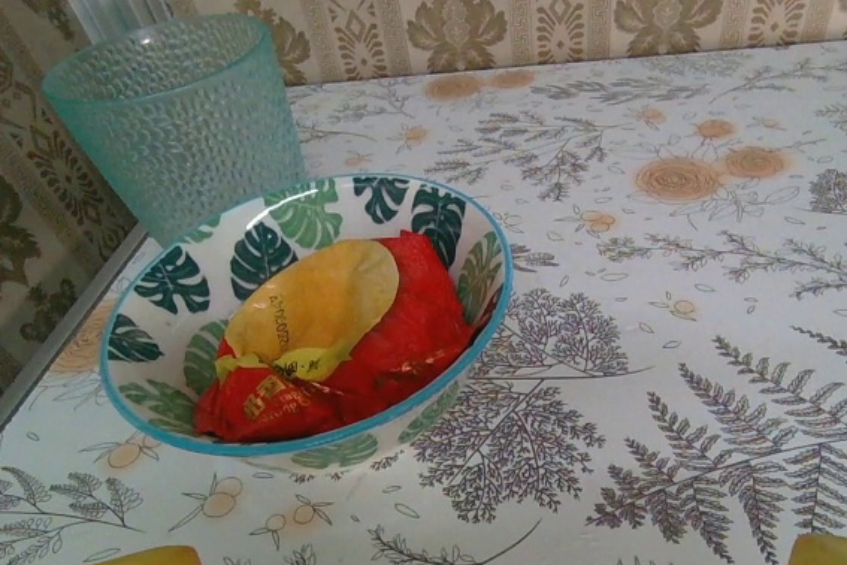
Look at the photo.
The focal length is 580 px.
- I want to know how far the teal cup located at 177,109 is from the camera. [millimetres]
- Its depth is about 187 millimetres.
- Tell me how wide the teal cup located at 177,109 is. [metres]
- 0.071 metres wide.
